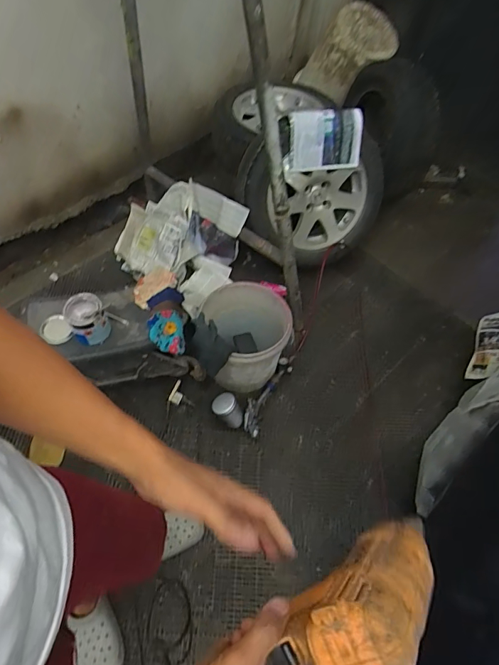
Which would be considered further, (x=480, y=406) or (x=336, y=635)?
(x=480, y=406)

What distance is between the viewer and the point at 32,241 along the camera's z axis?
1.90m

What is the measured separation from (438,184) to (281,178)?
1148mm

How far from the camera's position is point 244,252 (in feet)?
5.73

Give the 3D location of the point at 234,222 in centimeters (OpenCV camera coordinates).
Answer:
(-5.4, -41.2, 153.1)

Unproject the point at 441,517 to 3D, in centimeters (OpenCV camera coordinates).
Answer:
(43.4, 42.0, 93.0)

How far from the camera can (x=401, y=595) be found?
11.70 inches

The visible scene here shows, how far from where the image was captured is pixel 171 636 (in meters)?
1.09

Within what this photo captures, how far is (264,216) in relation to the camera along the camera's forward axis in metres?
1.48

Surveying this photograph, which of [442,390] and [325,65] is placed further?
[325,65]

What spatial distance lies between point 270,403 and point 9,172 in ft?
4.34

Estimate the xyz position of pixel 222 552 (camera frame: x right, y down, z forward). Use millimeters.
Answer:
(-77, 638, 1182)

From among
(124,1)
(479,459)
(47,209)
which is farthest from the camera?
(47,209)

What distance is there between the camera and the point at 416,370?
1555 mm

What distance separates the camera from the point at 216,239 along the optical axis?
160.1 cm

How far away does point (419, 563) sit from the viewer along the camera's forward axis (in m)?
0.35

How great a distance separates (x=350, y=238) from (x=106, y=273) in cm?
102.9

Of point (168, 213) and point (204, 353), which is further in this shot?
point (168, 213)

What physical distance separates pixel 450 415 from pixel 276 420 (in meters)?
0.56

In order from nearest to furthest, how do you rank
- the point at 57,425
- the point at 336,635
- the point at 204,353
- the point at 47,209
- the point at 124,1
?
1. the point at 336,635
2. the point at 57,425
3. the point at 204,353
4. the point at 124,1
5. the point at 47,209

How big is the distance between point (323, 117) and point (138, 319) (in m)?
0.93

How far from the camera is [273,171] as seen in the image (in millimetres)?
1178

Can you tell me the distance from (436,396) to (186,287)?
41.01 inches
